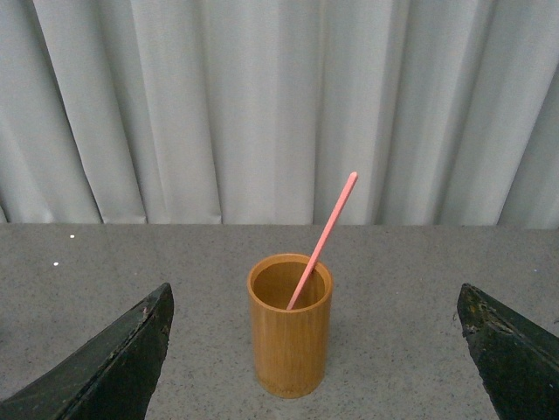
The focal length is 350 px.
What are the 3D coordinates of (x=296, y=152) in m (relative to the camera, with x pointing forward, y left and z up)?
(0.572, -0.027, 0.101)

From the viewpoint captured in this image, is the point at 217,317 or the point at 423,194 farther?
the point at 423,194

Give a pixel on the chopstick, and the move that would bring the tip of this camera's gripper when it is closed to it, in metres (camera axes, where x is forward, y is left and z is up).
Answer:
[327, 227], offset (0.234, -0.038, 0.009)

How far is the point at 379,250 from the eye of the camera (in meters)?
0.57

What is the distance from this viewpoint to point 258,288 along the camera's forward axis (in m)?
0.35

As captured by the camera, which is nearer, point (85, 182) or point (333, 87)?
point (333, 87)

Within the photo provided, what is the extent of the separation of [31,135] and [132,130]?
0.16 m

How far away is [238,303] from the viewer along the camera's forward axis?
18.65 inches

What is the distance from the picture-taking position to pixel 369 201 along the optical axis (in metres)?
0.63

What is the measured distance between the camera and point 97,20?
484 mm

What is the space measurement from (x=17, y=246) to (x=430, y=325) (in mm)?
661

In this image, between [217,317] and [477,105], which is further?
[477,105]

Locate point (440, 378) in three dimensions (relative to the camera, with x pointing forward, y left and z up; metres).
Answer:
(0.378, -0.176, -0.180)

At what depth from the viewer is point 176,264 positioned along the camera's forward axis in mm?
543

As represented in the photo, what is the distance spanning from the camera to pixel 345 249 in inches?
22.64

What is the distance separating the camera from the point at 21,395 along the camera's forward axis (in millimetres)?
60

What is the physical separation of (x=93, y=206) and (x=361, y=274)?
48.5 cm

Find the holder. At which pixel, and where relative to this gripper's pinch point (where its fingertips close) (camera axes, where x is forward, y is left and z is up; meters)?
(290,350), offset (0.217, -0.002, -0.102)
